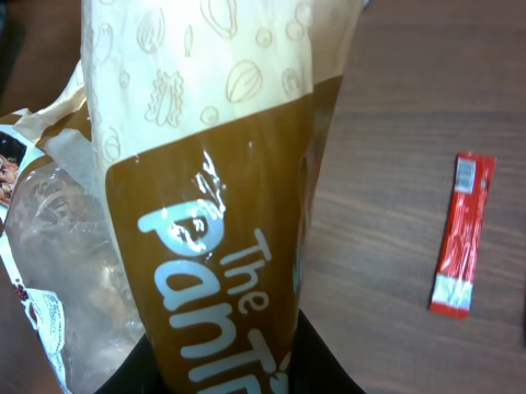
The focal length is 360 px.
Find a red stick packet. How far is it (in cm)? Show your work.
Location: (452, 296)
Edge pixels: (448, 314), (477, 154)
Size in the image = √((477 - 448)² + (314 - 154)²) = 163 px
Actual size ≈ 15.7 cm
Depth = focal length · actual size / size in the image = 360 · 15.7 / 163 = 34.7 cm
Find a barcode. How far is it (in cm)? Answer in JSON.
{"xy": [466, 164], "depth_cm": 34.6}
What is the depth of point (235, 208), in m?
0.058
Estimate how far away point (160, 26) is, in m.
0.056
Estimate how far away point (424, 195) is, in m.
0.350
